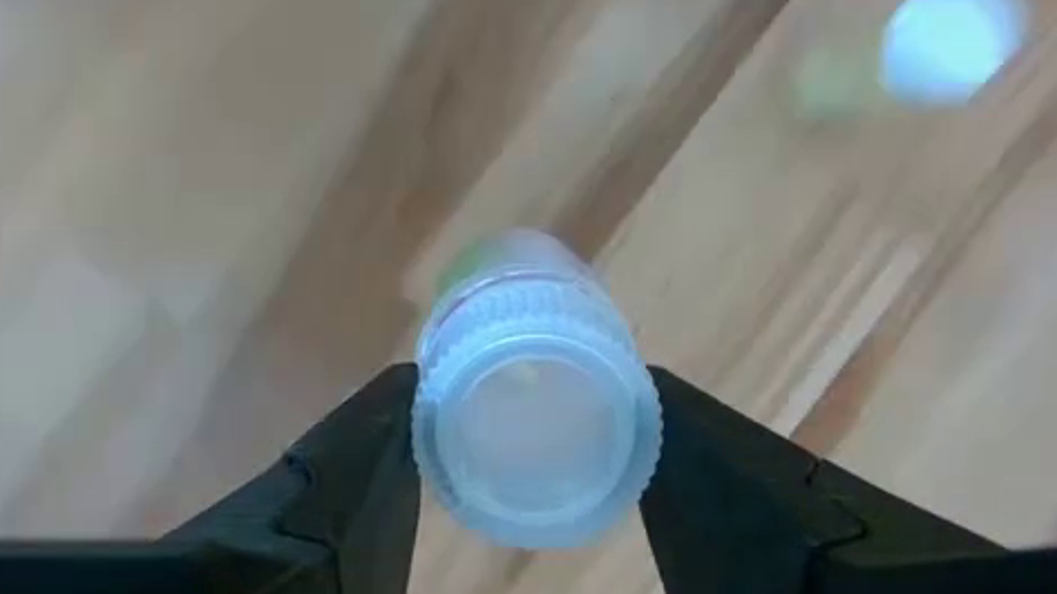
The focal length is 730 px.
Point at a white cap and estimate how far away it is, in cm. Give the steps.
Position in the image: (532, 423)
Endpoints: (537, 280), (537, 545)
Apparent size = 545 − 280 = 265 px
Real size ≈ 3.5 cm
Depth = focal length × real size / apparent size = 730 × 3.5 / 265 = 9.6 cm
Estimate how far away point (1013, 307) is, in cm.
24.1
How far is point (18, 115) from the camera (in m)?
0.21
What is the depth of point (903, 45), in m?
0.17
